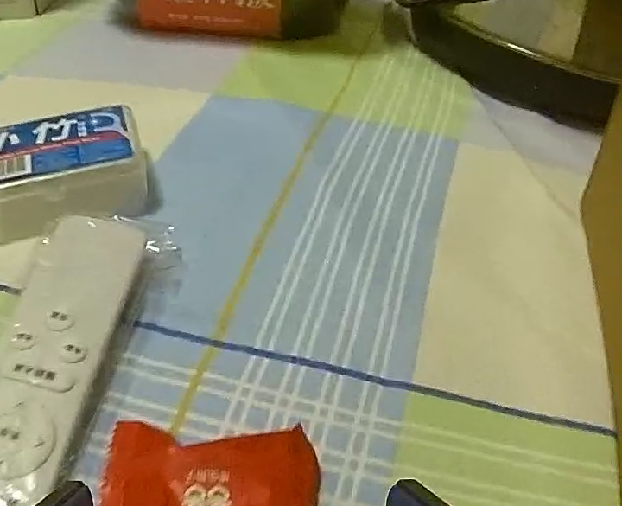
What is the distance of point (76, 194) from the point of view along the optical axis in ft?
0.891

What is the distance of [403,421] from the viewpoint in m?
0.220

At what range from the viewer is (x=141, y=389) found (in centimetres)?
22.0

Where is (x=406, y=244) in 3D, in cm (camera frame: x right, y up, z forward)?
(4.3, 0.4, 28.8)

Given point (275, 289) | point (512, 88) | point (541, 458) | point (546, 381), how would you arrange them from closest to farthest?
point (541, 458) → point (546, 381) → point (275, 289) → point (512, 88)

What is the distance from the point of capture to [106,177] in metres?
0.273

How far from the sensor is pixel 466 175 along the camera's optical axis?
331 millimetres

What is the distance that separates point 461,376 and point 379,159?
13.8 cm

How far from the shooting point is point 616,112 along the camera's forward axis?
0.274 metres

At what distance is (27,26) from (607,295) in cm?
43.6

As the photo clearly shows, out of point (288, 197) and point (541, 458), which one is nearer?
point (541, 458)

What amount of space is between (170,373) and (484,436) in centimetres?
11.5

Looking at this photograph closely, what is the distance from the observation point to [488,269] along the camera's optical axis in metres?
0.280

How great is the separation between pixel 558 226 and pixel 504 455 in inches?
5.48

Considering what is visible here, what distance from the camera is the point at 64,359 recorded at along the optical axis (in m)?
0.208

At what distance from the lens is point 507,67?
380mm

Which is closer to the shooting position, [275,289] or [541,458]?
[541,458]

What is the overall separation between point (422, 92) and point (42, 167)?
0.770 ft

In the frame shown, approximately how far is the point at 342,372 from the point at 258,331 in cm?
3.6

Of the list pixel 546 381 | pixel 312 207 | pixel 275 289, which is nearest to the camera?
pixel 546 381

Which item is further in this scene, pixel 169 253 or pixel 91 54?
pixel 91 54

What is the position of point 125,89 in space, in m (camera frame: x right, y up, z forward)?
(-0.110, 0.102, 0.375)

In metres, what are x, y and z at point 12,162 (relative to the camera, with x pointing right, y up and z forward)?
(-0.132, 0.044, 0.266)
